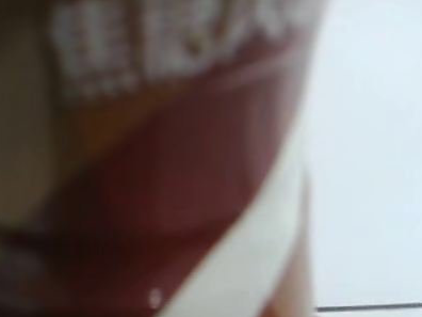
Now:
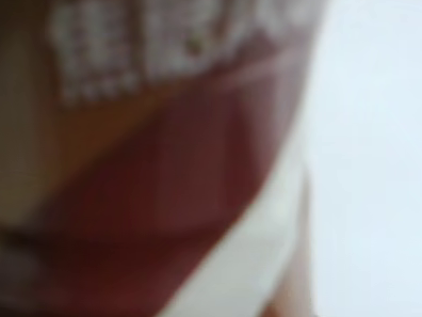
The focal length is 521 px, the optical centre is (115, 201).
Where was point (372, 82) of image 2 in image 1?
[383, 48]
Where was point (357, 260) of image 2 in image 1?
[393, 231]
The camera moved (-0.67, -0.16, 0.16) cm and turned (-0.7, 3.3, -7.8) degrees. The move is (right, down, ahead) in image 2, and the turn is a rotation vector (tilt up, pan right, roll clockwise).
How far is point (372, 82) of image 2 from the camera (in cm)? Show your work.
Match in image 1: (383, 48)
Lens distortion: small
Corrected for the turn = (383, 48) rotated by (0.7, -3.3, 7.8) degrees = (365, 80)
Shift in x = 365 - 372 = -7 px, too small to triangulate
Estimated depth ≈ 46.2 cm
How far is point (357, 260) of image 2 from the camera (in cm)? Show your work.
Match in image 1: (393, 231)
Lens distortion: small
Corrected for the turn = (393, 231) rotated by (0.7, -3.3, 7.8) degrees = (349, 258)
Shift in x = 349 - 357 = -8 px, too small to triangulate
Estimated depth ≈ 46.4 cm
